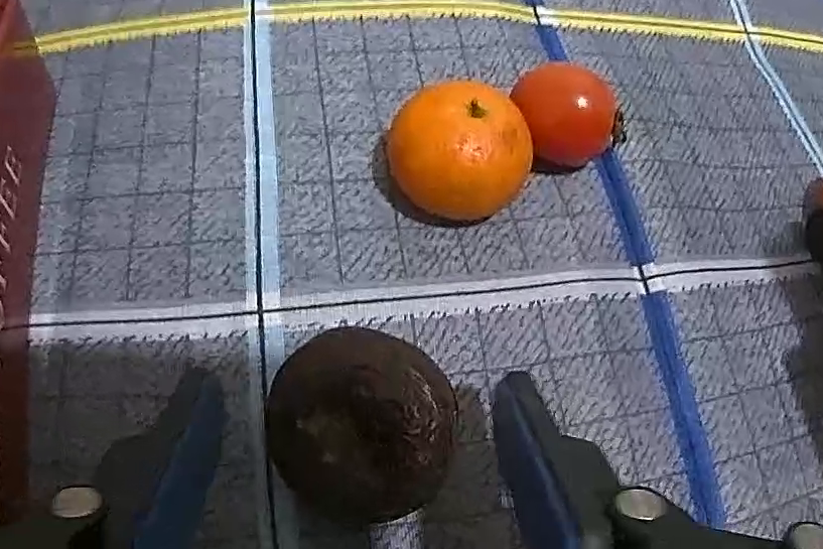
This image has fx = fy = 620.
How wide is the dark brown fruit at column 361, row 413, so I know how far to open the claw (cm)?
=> 3.7
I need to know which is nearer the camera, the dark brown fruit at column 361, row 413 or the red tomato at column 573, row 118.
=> dark brown fruit
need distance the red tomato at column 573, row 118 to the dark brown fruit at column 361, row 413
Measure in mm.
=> 98
